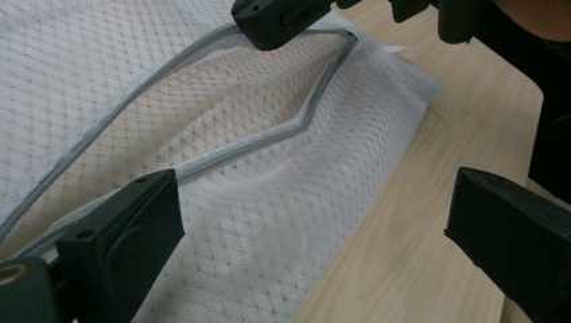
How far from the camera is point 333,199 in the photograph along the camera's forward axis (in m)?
0.163

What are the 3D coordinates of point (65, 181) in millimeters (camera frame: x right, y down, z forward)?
(-94, 8, 123)

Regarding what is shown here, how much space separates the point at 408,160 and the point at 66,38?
0.223 meters

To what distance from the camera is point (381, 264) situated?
152mm

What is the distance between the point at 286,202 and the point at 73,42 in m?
0.149

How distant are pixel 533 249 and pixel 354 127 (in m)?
0.144

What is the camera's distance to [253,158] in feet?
0.516

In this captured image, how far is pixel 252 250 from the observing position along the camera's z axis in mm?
133

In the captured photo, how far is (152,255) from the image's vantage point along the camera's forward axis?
0.244 ft

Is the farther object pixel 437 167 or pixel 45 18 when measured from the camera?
pixel 437 167

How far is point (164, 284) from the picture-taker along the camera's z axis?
0.376ft

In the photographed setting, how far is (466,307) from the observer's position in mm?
155

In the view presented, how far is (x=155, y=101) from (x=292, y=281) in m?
0.116

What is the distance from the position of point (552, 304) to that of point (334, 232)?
0.316 feet

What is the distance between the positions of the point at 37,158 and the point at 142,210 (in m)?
0.092

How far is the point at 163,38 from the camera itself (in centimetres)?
18.2

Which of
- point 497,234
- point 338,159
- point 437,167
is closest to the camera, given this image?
point 497,234

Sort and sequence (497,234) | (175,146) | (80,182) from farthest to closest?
(175,146) > (80,182) > (497,234)

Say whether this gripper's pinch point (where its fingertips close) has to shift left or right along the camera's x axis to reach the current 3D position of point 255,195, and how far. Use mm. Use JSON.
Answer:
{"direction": "left", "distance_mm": 25}

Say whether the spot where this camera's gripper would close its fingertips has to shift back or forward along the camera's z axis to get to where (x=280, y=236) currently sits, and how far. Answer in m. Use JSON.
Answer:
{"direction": "forward", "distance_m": 0.028}

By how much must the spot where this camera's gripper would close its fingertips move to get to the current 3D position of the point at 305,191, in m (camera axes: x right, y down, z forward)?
(0.001, 0.009, 0.046)

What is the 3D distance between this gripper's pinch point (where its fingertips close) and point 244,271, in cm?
5.1

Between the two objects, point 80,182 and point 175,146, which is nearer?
point 80,182

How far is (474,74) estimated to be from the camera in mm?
309

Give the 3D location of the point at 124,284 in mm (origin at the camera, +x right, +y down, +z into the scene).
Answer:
(-35, 26, 62)

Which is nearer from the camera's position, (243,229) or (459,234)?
(459,234)

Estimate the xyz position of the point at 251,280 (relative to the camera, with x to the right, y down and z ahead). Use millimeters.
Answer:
(-15, 51, 126)
